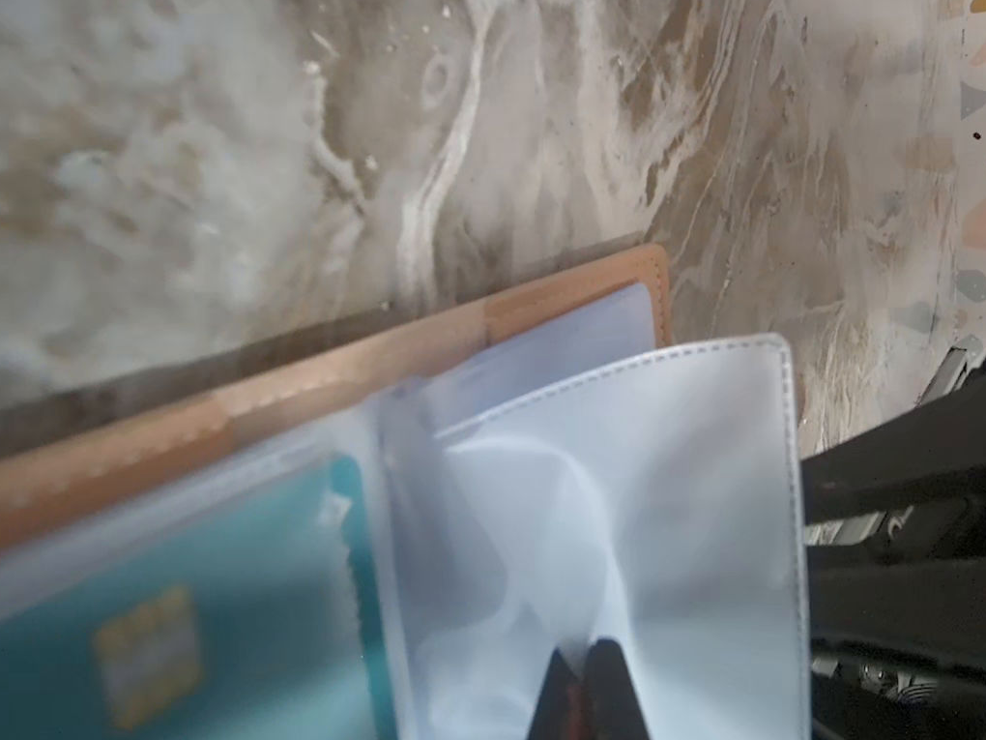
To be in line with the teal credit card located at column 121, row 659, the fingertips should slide 4 cm to the left.
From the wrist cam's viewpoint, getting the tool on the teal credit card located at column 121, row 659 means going up.
